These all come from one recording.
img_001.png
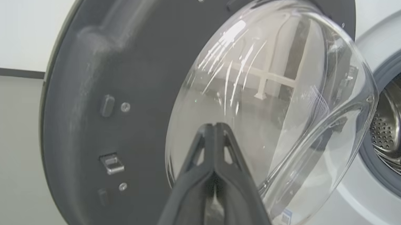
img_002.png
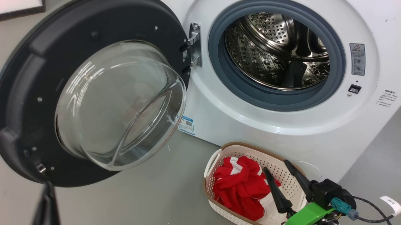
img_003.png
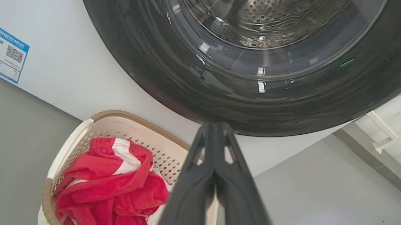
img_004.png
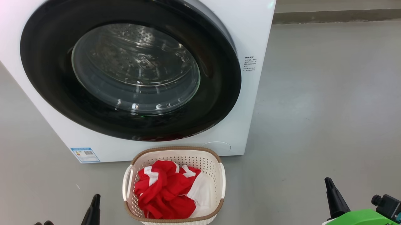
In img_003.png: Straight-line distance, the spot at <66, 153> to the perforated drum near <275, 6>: 0.395 m.
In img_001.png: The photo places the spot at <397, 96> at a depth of 0.726 m.
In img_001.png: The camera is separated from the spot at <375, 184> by 0.546 m.
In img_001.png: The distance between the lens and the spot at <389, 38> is 0.449 m.
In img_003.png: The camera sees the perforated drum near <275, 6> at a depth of 0.398 m.
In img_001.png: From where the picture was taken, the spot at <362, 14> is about 0.457 m away.
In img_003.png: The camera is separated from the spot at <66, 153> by 0.408 m.
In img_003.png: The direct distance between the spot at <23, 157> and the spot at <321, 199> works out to 1.024 m.
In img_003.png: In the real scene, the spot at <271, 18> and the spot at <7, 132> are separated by 0.513 m, point to point.
